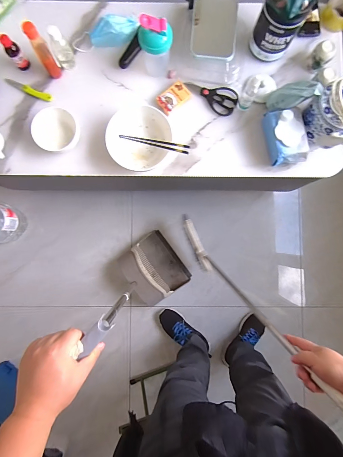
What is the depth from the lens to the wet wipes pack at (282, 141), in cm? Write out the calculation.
Edge pixels: (279, 110), (292, 163)
True span parallel to the image plane ≈ 16.5 cm
Span in pixels = √((292 - 279)² + (163 - 110)²) = 55 px
Focal length ≈ 250 px
Distance from the camera = focal length × true span / span in pixels = 250 × 16.5 / 55 = 75.0 cm
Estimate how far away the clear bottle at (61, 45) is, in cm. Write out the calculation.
Edge pixels: (48, 25), (71, 69)
True span parallel to the image plane ≈ 15.0 cm
Span in pixels = √((71 - 48)² + (69 - 25)²) = 50 px
Distance from the camera = focal length × true span / span in pixels = 250 × 15.0 / 50 = 75.0 cm
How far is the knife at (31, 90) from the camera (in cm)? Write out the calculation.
Edge pixels: (5, 81), (52, 100)
True span parallel to the image plane ≈ 16.3 cm
Span in pixels = √((52 - 5)² + (100 - 81)²) = 51 px
Distance from the camera = focal length × true span / span in pixels = 250 × 16.3 / 51 = 79.9 cm
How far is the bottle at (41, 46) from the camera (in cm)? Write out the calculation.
Edge pixels: (24, 20), (58, 78)
True span parallel to the image plane ≈ 19.7 cm
Span in pixels = √((58 - 24)² + (78 - 20)²) = 67 px
Distance from the camera = focal length × true span / span in pixels = 250 × 19.7 / 67 = 73.5 cm
